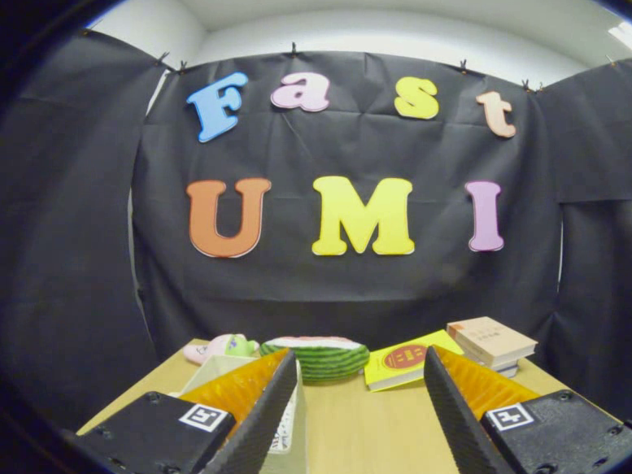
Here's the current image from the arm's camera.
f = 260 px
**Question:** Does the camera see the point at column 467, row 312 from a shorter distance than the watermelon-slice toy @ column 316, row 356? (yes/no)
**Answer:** No

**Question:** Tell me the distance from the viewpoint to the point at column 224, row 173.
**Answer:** I'd say 92.7 cm.

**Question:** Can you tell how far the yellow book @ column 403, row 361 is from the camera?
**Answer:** Roughly 59.8 cm from the viewpoint.

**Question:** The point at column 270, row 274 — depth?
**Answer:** Somewhere near 89.3 cm.

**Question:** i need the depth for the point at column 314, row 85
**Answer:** Roughly 90.1 cm.

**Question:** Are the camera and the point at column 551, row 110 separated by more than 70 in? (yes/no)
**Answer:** No

